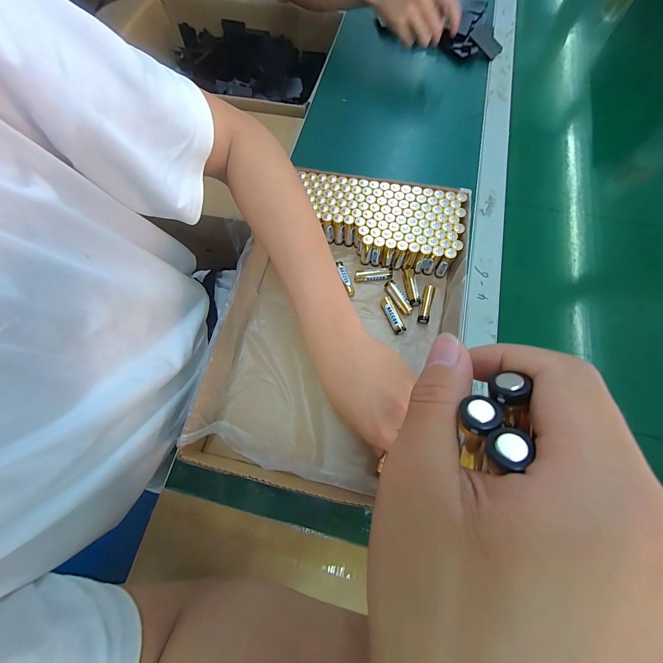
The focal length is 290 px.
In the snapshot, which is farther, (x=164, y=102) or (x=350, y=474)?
(x=350, y=474)

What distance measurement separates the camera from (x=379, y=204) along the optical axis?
0.37m

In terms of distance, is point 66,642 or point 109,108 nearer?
point 66,642

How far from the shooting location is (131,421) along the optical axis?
253 millimetres

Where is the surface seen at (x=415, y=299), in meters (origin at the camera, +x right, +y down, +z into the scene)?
(0.106, -0.040, 0.363)

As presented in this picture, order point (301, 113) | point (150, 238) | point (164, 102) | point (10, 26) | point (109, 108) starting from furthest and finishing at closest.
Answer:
point (301, 113), point (150, 238), point (164, 102), point (109, 108), point (10, 26)

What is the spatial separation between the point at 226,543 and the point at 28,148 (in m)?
0.35

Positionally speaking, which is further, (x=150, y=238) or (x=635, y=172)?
(x=635, y=172)

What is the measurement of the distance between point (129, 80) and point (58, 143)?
6.5cm

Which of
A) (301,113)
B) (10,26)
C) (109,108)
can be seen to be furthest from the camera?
(301,113)

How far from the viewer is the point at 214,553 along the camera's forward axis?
0.29m

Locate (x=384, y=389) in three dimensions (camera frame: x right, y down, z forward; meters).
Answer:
(0.045, 0.050, 0.247)

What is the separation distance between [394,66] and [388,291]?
0.52m

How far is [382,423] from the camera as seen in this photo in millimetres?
239

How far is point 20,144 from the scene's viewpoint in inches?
6.55

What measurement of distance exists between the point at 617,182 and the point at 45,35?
1033 millimetres

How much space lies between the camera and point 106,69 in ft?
0.62

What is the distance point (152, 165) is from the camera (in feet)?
0.77

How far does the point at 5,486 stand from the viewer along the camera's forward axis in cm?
17.0

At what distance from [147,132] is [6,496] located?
259mm

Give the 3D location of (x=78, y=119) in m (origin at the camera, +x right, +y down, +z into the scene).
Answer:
(-0.154, -0.129, 0.176)

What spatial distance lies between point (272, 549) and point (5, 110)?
392 millimetres

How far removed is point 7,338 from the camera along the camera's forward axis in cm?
16.5
